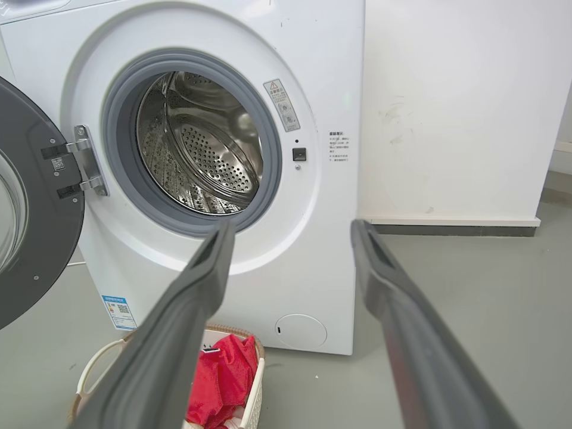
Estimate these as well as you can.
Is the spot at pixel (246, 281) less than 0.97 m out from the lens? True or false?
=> true
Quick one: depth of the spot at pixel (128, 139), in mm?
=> approx. 580 mm
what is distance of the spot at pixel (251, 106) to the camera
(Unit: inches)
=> approx. 18.3 in
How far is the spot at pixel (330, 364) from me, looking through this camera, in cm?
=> approx. 67.4 cm
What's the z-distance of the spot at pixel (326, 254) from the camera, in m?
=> approx. 0.542 m
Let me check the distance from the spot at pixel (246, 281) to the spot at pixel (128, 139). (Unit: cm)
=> approx. 36.8 cm
